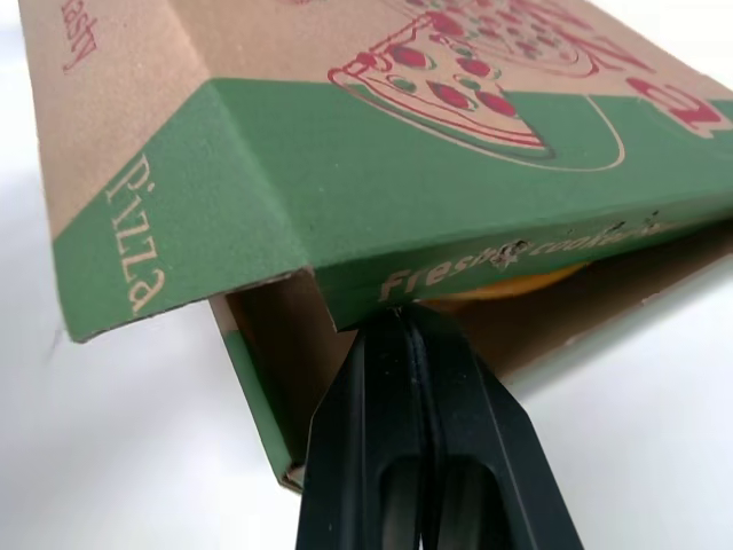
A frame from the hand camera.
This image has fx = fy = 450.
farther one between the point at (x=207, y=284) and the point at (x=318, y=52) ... the point at (x=318, y=52)
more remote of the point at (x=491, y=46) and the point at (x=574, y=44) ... the point at (x=574, y=44)
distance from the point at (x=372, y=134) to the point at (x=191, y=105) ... 0.03 m
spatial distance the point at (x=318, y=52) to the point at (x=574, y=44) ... 0.12 m
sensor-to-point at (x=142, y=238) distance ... 0.07 m
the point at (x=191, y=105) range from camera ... 0.08 m
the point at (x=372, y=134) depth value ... 0.08 m
